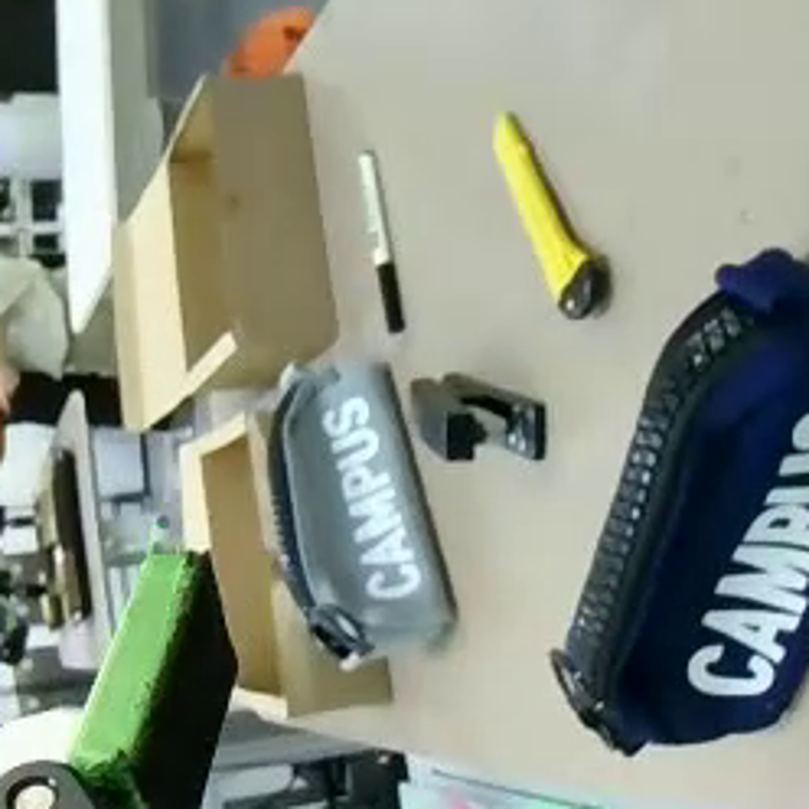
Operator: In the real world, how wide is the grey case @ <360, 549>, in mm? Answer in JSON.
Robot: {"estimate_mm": 101}
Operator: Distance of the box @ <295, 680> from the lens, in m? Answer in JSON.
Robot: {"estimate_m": 0.861}
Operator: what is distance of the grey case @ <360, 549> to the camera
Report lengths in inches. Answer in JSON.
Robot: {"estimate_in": 31.3}
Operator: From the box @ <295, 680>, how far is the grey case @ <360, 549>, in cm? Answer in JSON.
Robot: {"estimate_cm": 15.0}
